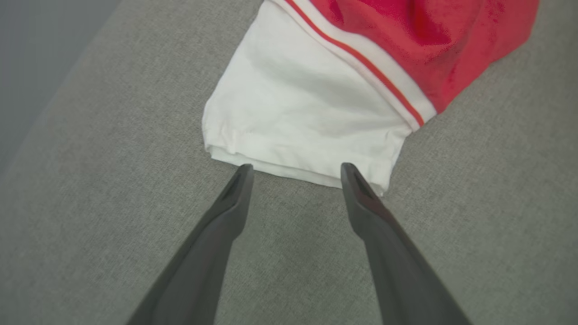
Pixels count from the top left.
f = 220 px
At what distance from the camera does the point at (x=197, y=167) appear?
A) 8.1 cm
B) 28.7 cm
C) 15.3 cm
C
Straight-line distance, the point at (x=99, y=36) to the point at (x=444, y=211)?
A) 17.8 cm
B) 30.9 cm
B
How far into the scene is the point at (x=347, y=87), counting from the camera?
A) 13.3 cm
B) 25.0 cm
A
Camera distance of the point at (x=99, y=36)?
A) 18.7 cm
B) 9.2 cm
A
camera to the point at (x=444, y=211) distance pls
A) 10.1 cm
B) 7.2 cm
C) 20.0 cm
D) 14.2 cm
D
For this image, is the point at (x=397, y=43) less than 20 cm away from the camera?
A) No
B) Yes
B
